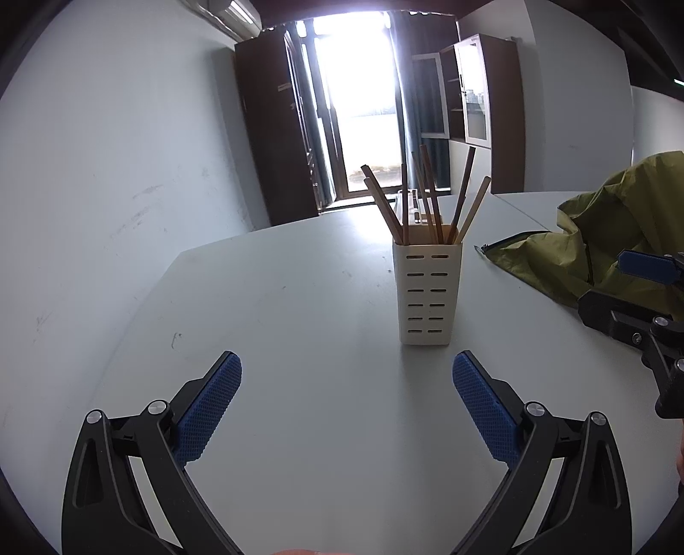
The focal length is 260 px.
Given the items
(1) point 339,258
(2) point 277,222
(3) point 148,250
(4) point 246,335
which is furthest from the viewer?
(2) point 277,222

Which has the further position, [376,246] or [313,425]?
[376,246]

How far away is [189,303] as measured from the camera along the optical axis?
0.560 meters

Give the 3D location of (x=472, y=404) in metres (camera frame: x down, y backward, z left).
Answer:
(0.046, -0.083, -0.048)

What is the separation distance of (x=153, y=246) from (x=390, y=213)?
883 mm

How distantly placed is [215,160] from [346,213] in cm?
98.4

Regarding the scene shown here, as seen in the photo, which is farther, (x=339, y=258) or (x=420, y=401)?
(x=339, y=258)

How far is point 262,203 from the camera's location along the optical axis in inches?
81.70

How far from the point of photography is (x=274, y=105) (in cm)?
165.6

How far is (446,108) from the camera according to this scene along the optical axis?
2240mm

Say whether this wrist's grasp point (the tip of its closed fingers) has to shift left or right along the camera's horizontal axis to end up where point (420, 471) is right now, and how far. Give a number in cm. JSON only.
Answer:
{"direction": "right", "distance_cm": 8.0}

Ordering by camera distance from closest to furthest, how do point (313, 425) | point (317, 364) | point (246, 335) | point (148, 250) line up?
point (313, 425) < point (317, 364) < point (246, 335) < point (148, 250)

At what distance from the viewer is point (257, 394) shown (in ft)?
1.106

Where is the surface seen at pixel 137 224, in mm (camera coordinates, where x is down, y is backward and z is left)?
(-193, -663, 701)

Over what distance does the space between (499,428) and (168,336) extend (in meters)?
0.600

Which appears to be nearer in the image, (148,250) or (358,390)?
(358,390)

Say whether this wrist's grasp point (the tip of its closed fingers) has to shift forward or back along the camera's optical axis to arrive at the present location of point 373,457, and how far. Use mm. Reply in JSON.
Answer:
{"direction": "forward", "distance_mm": 115}

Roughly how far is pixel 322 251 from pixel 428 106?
280.1cm

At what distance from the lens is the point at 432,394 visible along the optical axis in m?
0.298

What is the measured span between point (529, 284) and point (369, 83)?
310.0 cm

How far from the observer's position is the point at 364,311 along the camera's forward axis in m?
0.448

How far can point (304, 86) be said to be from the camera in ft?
7.387

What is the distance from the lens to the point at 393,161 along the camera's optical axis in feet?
10.029

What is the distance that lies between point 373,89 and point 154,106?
2.647m

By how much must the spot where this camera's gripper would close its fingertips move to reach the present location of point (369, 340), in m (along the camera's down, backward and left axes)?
(0.055, -0.263, -0.036)

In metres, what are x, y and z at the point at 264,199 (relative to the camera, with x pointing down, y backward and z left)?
(-0.711, -2.111, 0.704)

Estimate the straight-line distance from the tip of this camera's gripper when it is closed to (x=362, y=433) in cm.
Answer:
20.2
